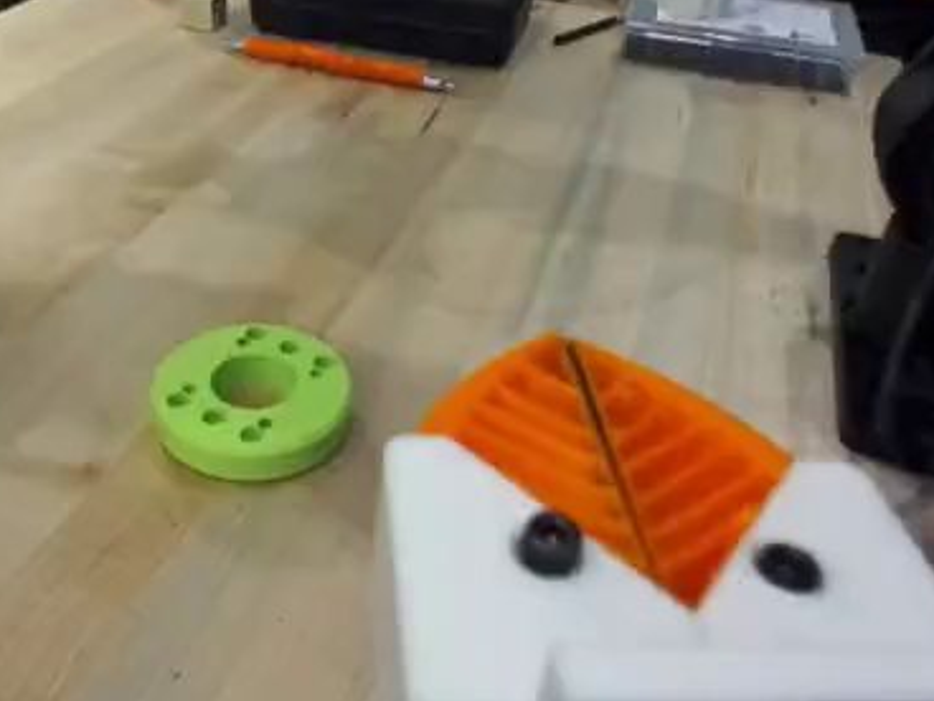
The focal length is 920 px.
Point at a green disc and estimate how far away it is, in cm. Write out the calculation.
Position in the image: (255, 384)
Endpoints: (151, 401), (348, 401)
Size in pixels = 348 − 151 = 197 px
Real size ≈ 8.5 cm
Distance from the camera = focal length × real size ÷ size in pixels = 920 × 8.5 ÷ 197 = 39.7 cm
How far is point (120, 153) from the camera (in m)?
0.621
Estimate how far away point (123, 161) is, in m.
0.615
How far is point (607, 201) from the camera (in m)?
0.603
